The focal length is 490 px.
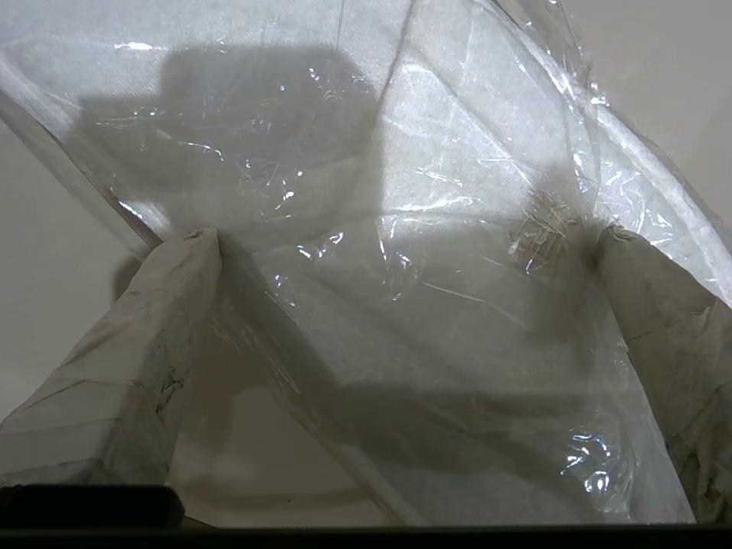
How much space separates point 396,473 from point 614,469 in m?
0.064

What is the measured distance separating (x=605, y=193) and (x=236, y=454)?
0.127 meters

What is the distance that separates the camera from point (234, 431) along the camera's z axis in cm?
14.2

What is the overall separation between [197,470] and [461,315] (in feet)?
0.299

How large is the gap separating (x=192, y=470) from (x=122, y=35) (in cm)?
12.1

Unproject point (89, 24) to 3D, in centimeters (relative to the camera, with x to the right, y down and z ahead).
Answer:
(-6.8, -6.1, 11.9)

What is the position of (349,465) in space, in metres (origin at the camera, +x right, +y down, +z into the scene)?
(-0.005, 0.055, 0.141)

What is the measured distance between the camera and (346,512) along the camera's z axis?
14.7 centimetres

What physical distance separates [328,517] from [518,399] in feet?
0.225

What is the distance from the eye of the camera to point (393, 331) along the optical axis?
12.9 cm

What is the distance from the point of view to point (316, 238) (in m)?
0.124

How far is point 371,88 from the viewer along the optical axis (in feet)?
0.396

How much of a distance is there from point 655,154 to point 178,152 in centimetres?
12.5

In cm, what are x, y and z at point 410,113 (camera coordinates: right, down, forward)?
(1.1, -4.0, 12.1)

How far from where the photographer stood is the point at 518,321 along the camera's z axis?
0.431 ft

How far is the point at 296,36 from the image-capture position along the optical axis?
122 millimetres

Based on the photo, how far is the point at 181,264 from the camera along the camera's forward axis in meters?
0.103

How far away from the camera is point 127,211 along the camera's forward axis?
0.123 metres
